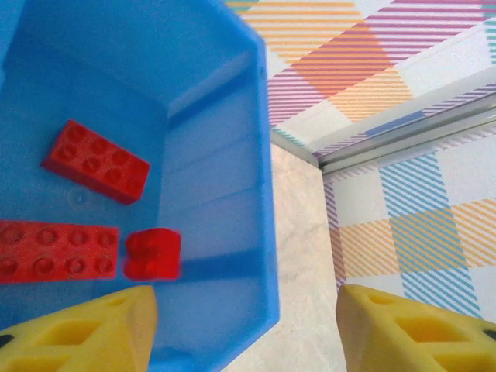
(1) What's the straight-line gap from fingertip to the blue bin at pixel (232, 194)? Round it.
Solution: It measures 11 cm.
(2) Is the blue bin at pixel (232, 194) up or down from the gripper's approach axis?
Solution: Shift down.
